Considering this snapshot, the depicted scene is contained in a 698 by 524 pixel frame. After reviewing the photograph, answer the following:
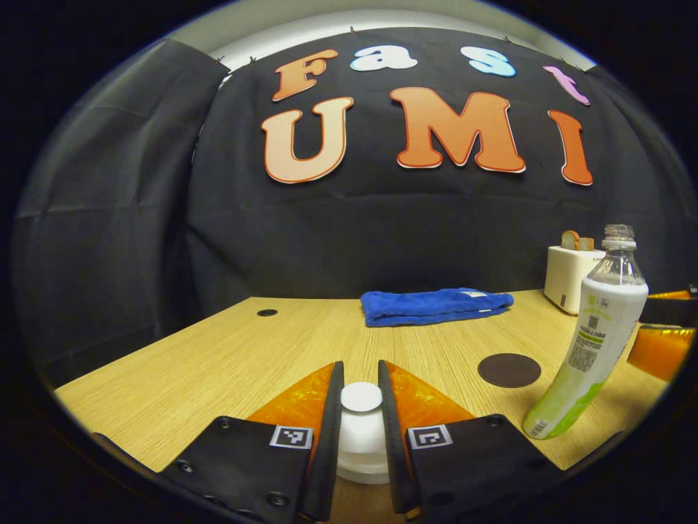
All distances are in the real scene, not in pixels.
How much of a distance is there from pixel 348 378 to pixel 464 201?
1.804 feet

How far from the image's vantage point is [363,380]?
29.6 cm

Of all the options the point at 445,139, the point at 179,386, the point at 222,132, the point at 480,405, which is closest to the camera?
the point at 480,405

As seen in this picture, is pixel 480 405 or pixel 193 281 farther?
pixel 193 281

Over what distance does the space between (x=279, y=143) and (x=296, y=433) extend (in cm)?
83.5

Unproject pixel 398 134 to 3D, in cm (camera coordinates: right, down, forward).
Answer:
(13.9, -41.9, 56.7)

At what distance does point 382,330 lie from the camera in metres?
0.480

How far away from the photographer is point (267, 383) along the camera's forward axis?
0.916 ft

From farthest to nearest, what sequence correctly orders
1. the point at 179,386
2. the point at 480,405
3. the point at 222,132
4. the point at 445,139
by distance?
the point at 222,132, the point at 445,139, the point at 179,386, the point at 480,405

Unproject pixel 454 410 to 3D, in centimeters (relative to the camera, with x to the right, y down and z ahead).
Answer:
(4.7, 7.6, 7.6)

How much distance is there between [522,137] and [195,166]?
3.703 feet

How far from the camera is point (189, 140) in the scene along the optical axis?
2.098 feet

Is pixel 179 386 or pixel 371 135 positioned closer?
pixel 179 386

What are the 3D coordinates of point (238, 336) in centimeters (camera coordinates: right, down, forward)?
(-24.6, 18.4, 44.7)

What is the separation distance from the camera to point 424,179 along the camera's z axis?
0.572 meters

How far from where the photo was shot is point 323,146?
2.080 ft

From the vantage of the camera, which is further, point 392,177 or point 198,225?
point 198,225

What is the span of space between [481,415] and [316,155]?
779 mm

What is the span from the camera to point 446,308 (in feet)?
1.620

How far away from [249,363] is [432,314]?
0.398 m

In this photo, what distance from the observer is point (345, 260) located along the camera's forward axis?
677 mm

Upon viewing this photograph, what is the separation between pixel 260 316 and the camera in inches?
23.24

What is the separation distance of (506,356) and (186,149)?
3.842ft
